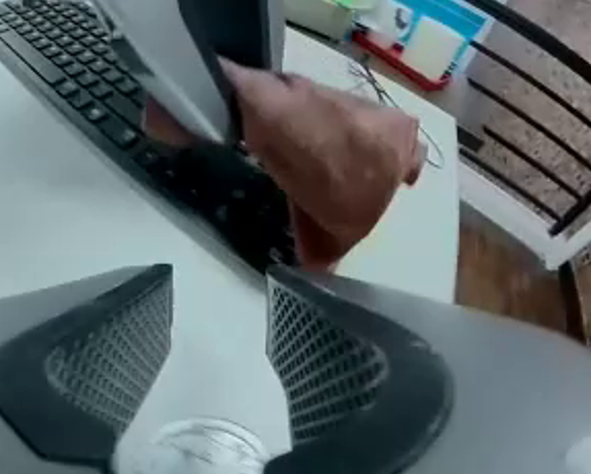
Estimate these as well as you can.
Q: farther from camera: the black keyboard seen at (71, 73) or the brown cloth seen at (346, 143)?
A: the black keyboard
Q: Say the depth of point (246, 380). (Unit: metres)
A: ~0.157 meters
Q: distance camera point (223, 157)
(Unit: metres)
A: ~0.199 meters
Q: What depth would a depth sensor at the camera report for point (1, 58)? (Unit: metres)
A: ~0.166 meters
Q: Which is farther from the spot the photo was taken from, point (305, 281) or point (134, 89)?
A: point (134, 89)
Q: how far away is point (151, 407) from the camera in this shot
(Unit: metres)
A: ~0.132 meters
